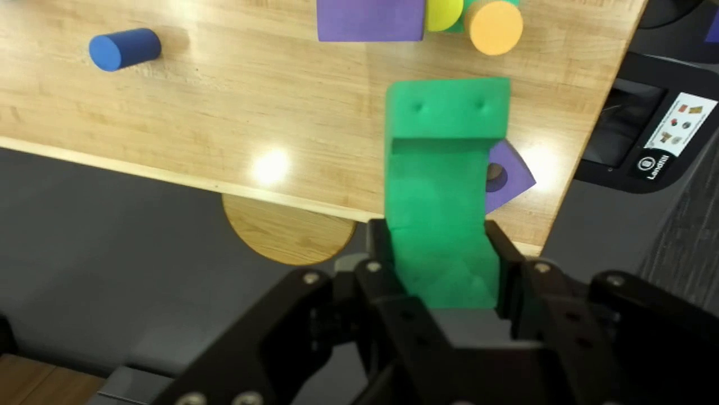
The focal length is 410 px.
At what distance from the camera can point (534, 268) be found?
0.126 metres

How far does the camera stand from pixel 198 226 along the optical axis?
190.0cm

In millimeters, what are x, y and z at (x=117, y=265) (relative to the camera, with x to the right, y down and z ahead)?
(-1238, 321, 2108)

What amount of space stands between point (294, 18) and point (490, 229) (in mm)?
408

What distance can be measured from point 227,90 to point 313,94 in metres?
0.113

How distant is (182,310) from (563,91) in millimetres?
2194

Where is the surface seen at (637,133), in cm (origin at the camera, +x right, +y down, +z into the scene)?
(62.8, -15.5, 93.1)

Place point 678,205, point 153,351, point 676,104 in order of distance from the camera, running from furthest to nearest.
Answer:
point 153,351 > point 678,205 > point 676,104

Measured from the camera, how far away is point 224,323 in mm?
2173

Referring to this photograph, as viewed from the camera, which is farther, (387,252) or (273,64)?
(273,64)

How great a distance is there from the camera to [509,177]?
1.595ft

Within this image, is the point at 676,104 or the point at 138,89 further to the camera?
the point at 676,104

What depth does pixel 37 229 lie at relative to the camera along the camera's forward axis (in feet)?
6.856

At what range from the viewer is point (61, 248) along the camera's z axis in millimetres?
2125

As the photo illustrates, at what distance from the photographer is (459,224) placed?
0.507 ft

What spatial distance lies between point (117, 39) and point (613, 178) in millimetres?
1025

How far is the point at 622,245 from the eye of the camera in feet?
5.240
